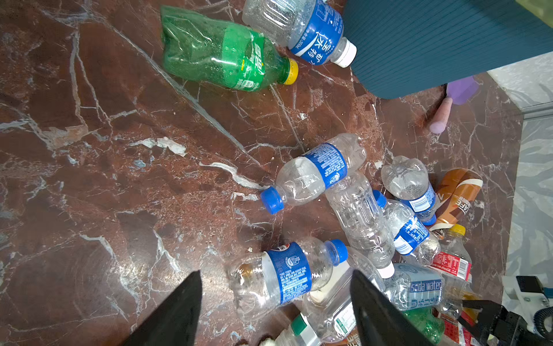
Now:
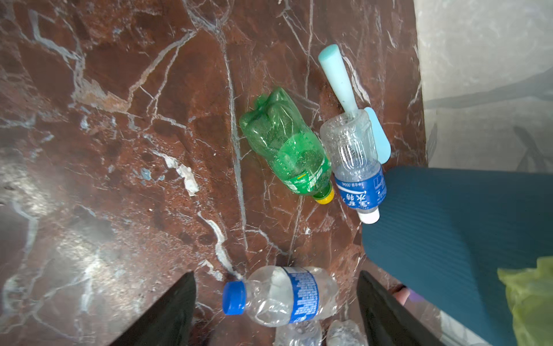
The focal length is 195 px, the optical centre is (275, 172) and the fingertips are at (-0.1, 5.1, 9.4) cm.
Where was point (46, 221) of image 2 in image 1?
[108, 234]
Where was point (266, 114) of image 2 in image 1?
[167, 36]
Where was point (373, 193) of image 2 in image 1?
[326, 27]
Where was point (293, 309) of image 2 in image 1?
[321, 174]
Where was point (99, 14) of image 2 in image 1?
[9, 79]
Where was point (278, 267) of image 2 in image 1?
[294, 158]
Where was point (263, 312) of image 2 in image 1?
[299, 193]
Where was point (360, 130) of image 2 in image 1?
out of view
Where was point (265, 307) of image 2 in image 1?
[297, 188]
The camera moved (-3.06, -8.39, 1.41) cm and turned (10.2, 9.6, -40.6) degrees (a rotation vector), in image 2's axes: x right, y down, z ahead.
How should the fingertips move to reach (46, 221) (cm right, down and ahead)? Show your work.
Match in image 1: (108, 234)
Lens distortion: small
Corrected for the turn = (108, 234) rotated by (-10.2, -9.6, 40.6) degrees = (26, 119)
Shift in y = 119 - 221 = -102 px
Pixels from centre = 119 - 172 = -53 px
Depth = (focal length × move down - pixels from centre × move ahead) / shift = (195 × (-8.39) - (-53) × 1.41) / (-102) = (-1636.05 - (-74.73)) / (-102) = -1561.32 / (-102) = 15.3 cm
Right of the camera ≈ -18.1 cm
Down from the camera ≈ 3.6 cm
Offset = (right, down, depth) - fingertips = (-18.1, 3.6, 15.3) - (-0.1, 5.1, 9.4) = (-18.0, -1.5, 5.9) cm
Is that point where the fingertips would close? no
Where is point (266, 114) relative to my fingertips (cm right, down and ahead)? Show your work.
Match in image 1: (167, 36)
Lens distortion: small
Corrected for the turn = (167, 36) rotated by (-10.2, -9.6, 40.6) degrees = (241, 30)
Shift in y = 30 - 114 = -84 px
Pixels from centre = 30 - 172 = -142 px
Depth = (focal length × move down - pixels from centre × move ahead) / shift = (195 × (-8.39) - (-142) × 1.41) / (-84) = (-1636.05 - (-200.22)) / (-84) = -1435.83 / (-84) = 17.1 cm
Right of the camera ≈ -0.8 cm
Down from the camera ≈ -4.8 cm
Offset = (right, down, depth) - fingertips = (-0.8, -4.8, 17.1) - (-0.1, 5.1, 9.4) = (-0.7, -9.9, 7.7) cm
Is that point where the fingertips would close? no
